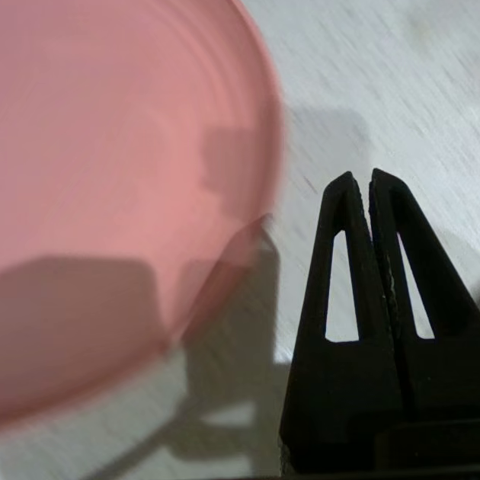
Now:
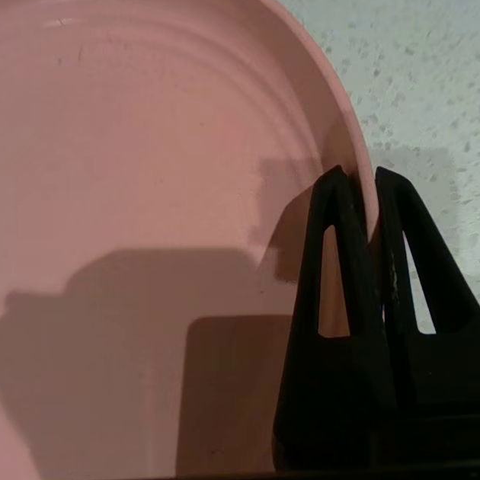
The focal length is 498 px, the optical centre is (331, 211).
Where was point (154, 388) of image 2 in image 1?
[67, 260]
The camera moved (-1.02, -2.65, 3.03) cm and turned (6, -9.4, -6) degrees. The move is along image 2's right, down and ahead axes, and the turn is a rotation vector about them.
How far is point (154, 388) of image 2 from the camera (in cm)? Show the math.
In image 1: (67, 260)
Lens distortion: small
With the camera's turn undone = (67, 260) rotated by (-6, 9.4, 6) degrees = (155, 286)
Disparity in y = 286 - 388 = -102 px
Pixels from centre = 286 - 211 = 75 px
Depth = (focal length · move down - pixels from centre · move ahead) / disparity = (498 · (-2.65) - 75 · 3.03) / (-102) = (-1319.7 - 227.25) / (-102) = -1546.95 / (-102) = 15.2 cm
